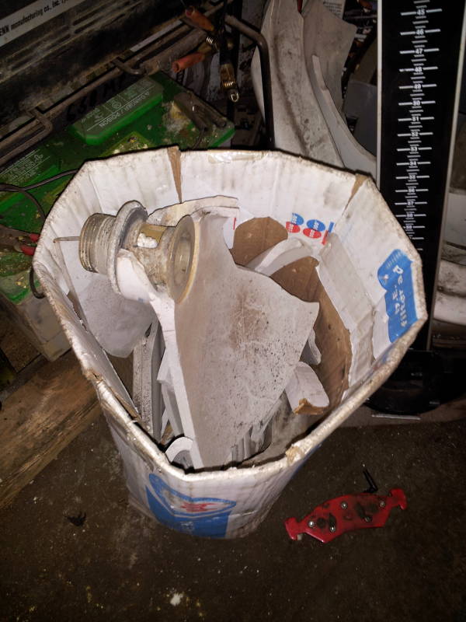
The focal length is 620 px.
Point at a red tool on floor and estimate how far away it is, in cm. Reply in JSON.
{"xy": [346, 514], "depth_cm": 82.9}
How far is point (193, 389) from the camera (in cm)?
61.9
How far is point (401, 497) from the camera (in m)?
0.852
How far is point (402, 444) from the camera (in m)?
0.901
